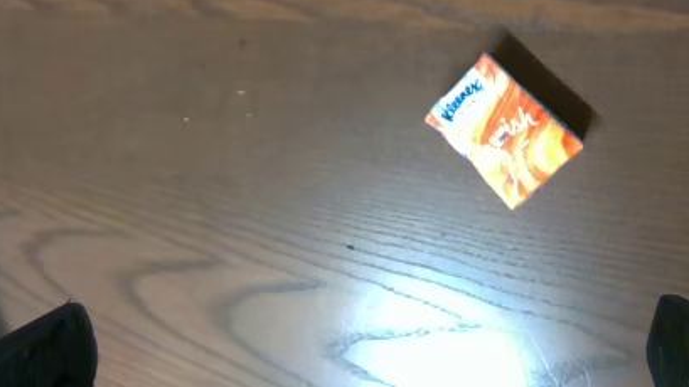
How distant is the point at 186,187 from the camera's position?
1.387 feet

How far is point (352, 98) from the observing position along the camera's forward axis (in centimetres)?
35.7

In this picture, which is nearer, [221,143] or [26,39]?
[221,143]

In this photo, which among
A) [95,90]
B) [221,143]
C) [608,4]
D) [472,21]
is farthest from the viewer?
[95,90]

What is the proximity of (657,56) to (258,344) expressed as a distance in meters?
0.325

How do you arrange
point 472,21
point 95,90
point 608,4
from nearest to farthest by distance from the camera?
point 608,4
point 472,21
point 95,90

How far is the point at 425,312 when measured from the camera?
0.358 m

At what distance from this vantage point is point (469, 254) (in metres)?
0.341

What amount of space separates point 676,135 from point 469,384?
194mm

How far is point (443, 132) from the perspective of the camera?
304 millimetres

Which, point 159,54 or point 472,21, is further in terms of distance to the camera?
point 159,54

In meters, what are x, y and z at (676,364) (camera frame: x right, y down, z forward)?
(0.054, 0.027, 0.088)

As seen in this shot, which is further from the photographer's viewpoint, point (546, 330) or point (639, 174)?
point (546, 330)

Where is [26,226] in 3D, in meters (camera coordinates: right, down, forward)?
(-0.286, 0.029, 0.502)

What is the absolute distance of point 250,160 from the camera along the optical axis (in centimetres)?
39.6

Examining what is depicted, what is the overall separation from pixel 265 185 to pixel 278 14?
121 mm

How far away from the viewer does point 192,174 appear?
418mm

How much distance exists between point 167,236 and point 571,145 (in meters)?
0.306

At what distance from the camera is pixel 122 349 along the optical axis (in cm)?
47.3

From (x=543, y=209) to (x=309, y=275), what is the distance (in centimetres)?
16.5

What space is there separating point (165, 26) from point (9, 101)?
0.187 m

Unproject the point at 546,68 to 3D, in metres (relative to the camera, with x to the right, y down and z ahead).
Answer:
(0.117, -0.072, 0.306)

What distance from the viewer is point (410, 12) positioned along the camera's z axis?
333 mm
